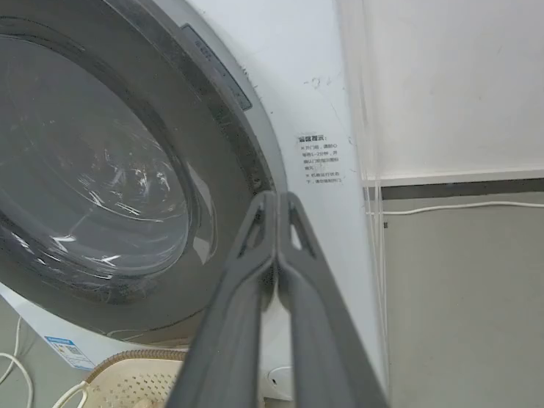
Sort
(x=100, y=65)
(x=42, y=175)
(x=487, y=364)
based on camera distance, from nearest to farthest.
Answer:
(x=100, y=65), (x=42, y=175), (x=487, y=364)

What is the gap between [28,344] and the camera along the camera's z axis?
0.86 meters

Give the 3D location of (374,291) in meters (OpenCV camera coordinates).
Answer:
(0.105, 0.089, 0.380)

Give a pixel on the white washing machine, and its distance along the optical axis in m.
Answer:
(277,31), 0.235 m

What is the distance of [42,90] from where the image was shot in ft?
1.16

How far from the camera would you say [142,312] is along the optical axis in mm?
439

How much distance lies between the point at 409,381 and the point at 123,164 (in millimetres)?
546

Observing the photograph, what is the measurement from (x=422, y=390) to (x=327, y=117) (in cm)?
51.8

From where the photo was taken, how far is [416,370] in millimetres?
609

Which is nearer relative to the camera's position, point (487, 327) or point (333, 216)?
point (333, 216)

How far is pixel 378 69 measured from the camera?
750 millimetres

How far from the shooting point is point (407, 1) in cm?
65.9

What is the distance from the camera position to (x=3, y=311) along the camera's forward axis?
0.98 meters

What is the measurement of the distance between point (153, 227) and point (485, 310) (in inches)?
23.32

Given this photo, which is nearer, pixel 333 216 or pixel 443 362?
pixel 333 216

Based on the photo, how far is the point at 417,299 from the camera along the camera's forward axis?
0.71 metres

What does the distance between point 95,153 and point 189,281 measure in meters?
0.18

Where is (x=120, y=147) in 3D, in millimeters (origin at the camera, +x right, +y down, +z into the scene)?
(-164, -62, 386)
